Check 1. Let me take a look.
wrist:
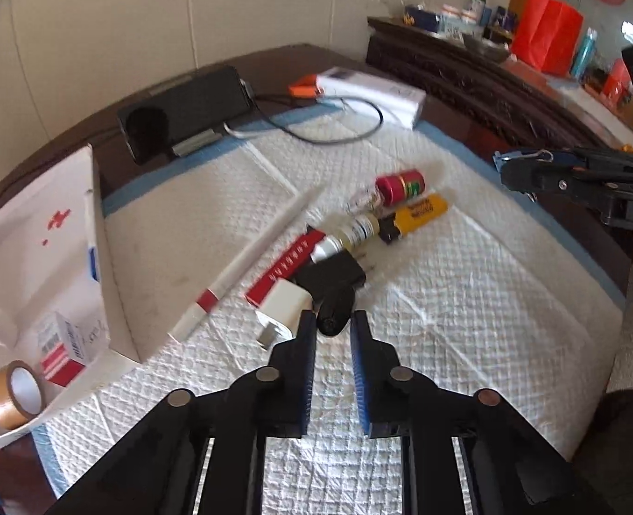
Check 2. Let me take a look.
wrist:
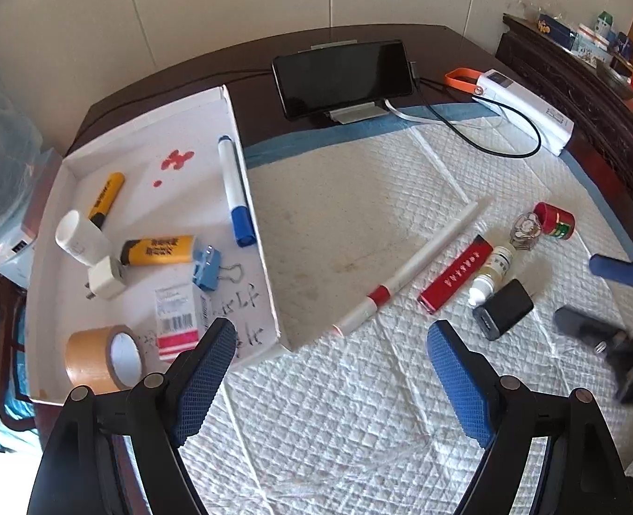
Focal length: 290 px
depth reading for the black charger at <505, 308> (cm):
16.8
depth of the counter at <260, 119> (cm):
30.1
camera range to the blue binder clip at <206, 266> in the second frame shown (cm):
20.3
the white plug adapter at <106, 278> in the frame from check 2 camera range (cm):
18.9
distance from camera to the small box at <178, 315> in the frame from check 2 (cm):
16.6
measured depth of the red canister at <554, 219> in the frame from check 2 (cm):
19.2
